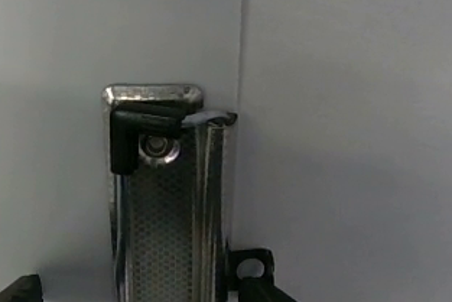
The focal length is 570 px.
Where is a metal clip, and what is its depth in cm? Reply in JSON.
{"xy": [171, 153], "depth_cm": 12.6}
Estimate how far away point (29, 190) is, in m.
0.14
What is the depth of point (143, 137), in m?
0.12
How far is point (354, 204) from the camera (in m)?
0.14
